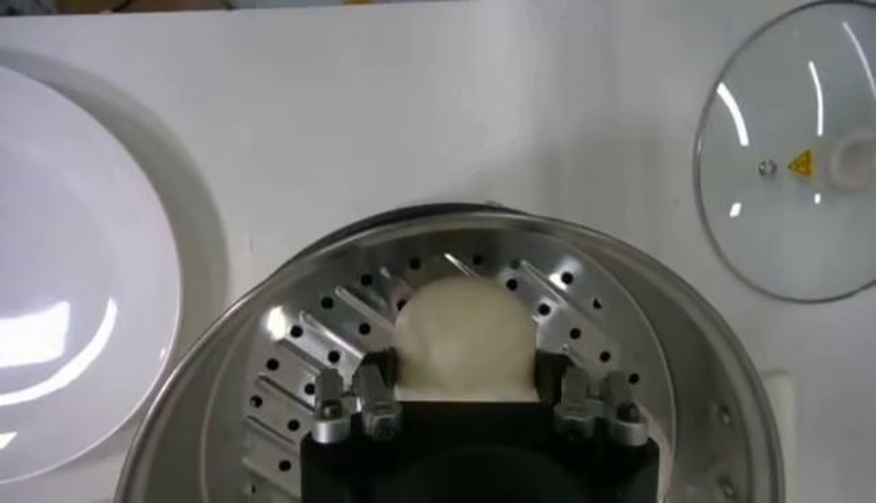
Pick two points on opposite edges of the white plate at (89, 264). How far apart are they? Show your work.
Real size ≈ 26.0 cm
Edges: (90, 116), (90, 449)
Size in the image = 449 - 116 = 333 px
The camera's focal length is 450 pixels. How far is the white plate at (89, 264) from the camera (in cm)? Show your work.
Distance = focal length · real size / size in the image = 450 · 26.0 / 333 = 35.1 cm
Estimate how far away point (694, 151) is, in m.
0.426
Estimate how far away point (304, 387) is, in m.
0.250
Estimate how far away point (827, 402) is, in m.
0.478
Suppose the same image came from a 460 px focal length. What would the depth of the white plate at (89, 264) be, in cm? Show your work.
Distance = focal length · real size / size in the image = 460 · 26.0 / 333 = 35.9 cm
